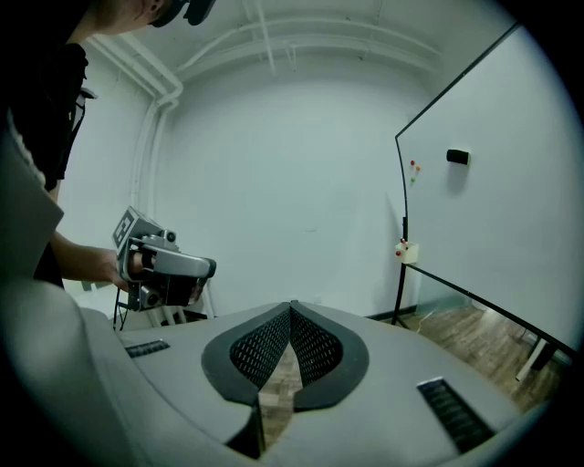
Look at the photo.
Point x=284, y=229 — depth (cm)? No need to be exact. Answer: About 126 cm.
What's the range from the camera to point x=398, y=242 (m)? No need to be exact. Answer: Roughly 1.19 m.
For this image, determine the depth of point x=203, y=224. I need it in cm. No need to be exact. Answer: 131 cm from the camera.
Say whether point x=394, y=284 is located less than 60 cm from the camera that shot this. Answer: No.
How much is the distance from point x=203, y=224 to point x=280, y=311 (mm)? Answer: Close to 1538 mm.
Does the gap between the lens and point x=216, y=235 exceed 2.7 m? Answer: No.
